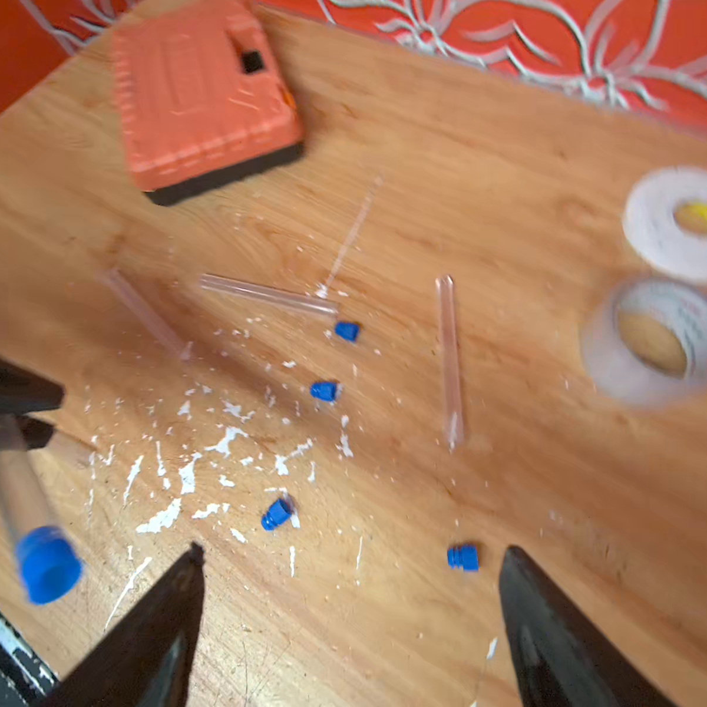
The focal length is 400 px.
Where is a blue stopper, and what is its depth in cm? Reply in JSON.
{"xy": [46, 558], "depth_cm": 14.5}
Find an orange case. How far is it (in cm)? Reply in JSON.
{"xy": [203, 99], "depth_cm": 44.9}
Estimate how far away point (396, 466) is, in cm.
32.2
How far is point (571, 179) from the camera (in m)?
0.43
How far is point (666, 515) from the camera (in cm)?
29.3
